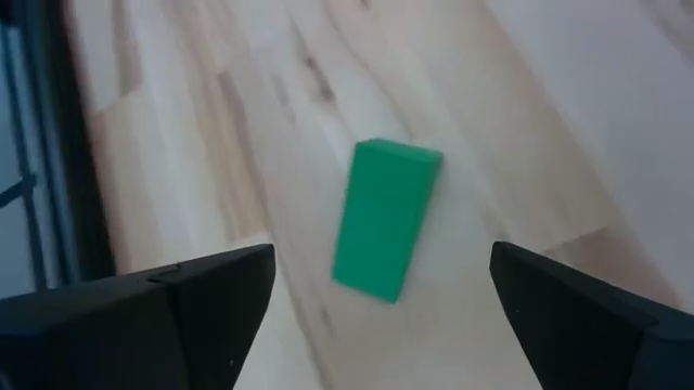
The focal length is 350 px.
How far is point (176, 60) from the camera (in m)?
0.204
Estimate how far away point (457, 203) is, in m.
0.142
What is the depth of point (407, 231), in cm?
13.4
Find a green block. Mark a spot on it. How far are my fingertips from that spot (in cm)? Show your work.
Where the fingertips would meet: at (383, 260), depth ≈ 11.0 cm
Green block: at (384, 217), depth ≈ 13.5 cm
Forward = object depth − fingertip depth = 13.5 − 11.0 = 2.5 cm
Right of the fingertips ≈ 0.3 cm
Down from the fingertips ≈ -1.2 cm
Total distance = √(forward² + right² + down²) = √(2.5² + 0.3² + (-1.2)²) = 2.8 cm
